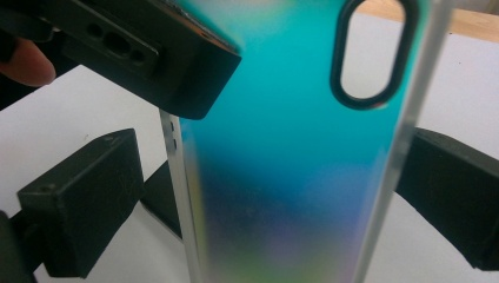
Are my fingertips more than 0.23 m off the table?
No.
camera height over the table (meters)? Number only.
0.197
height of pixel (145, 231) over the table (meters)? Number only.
0.000
